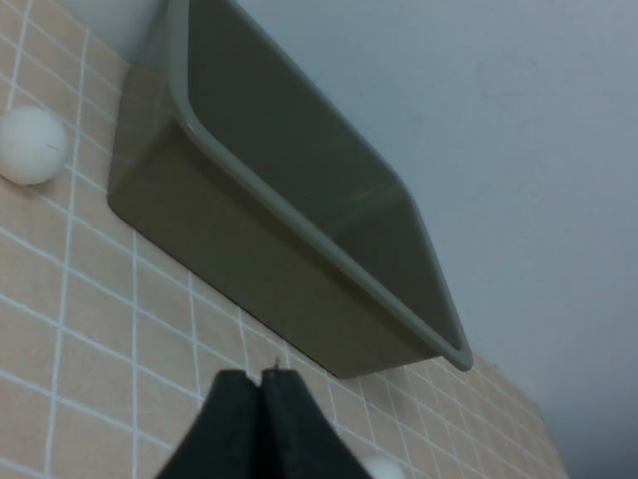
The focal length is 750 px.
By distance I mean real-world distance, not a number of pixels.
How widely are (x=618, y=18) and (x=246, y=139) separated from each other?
1.022 feet

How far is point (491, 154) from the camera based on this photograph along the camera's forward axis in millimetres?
712

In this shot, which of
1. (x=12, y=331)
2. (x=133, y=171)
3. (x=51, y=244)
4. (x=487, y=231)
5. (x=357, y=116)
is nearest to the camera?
(x=12, y=331)

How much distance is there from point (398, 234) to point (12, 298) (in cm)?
38.2

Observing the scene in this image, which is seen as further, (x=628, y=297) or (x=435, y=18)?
(x=628, y=297)

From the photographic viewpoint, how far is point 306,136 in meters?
0.636

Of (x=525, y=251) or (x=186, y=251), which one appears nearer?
(x=186, y=251)

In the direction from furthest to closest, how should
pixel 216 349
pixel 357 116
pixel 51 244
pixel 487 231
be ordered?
pixel 487 231 > pixel 357 116 > pixel 216 349 > pixel 51 244

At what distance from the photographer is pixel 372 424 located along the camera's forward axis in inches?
22.62

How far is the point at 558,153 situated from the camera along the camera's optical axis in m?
0.723

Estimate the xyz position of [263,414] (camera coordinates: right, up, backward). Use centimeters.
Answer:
(-0.7, -2.3, -9.9)

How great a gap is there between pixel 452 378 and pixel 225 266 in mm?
401

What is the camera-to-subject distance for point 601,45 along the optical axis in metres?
0.645

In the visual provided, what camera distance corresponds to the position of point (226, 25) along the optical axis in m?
0.555

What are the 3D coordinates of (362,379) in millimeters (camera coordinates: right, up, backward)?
(34, -111, -601)

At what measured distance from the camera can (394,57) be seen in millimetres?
624

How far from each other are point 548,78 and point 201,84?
29.7 cm

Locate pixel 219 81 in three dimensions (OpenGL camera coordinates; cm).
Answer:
(-7.8, 12.4, -58.5)

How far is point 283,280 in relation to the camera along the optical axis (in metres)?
0.475

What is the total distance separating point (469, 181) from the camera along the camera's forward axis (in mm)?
732

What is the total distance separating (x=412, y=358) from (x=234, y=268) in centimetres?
15.6

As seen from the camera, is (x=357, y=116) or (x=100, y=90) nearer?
(x=100, y=90)

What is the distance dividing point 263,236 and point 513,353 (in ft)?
1.891
